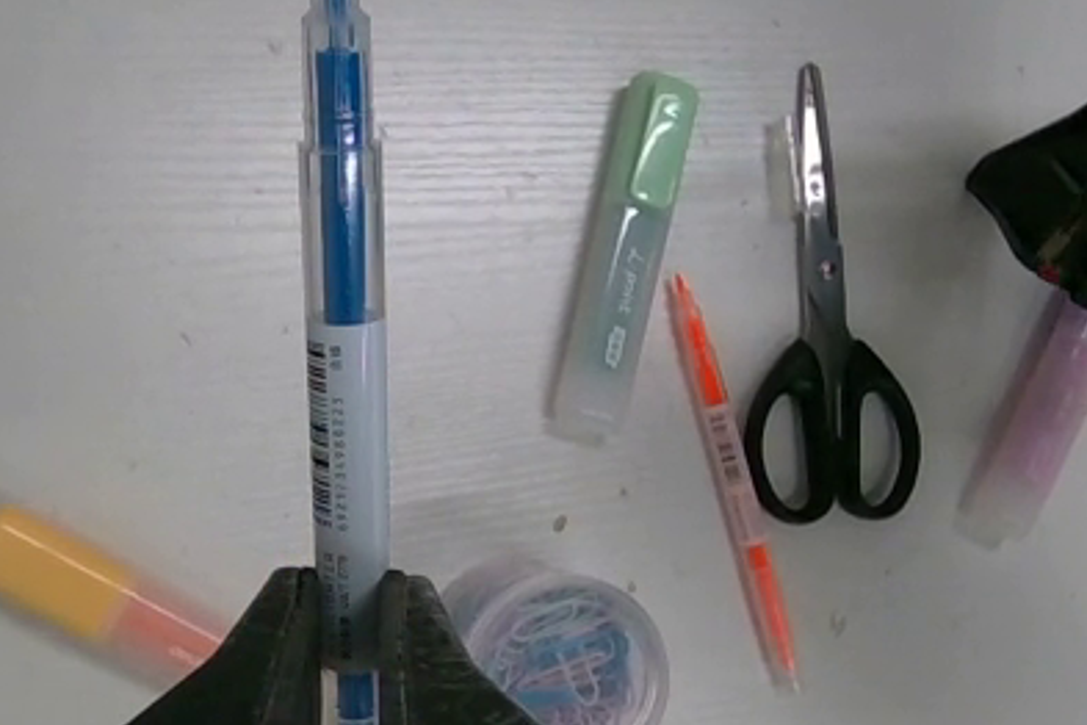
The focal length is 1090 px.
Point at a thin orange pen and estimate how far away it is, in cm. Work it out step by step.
Pixel: (706, 383)
Edge pixels: (677, 274), (787, 686)
Size in pixels = sqrt((787 - 677)^2 + (686 - 274)^2) = 426 px
Actual size: about 14.4 cm
Depth = focal length * actual size / size in pixels = 1090 * 14.4 / 426 = 36.8 cm
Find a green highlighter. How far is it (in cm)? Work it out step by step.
Pixel: (637, 195)
Edge pixels: (583, 438), (665, 76)
Size in pixels = sqrt((665 - 583)^2 + (438 - 76)^2) = 371 px
Actual size: about 11.8 cm
Depth = focal length * actual size / size in pixels = 1090 * 11.8 / 371 = 34.7 cm
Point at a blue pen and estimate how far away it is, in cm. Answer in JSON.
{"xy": [344, 167], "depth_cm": 12.3}
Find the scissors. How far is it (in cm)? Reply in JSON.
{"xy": [828, 369], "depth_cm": 36.6}
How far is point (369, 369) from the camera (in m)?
0.130
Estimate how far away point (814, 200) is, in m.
0.368
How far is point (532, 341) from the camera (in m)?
0.347
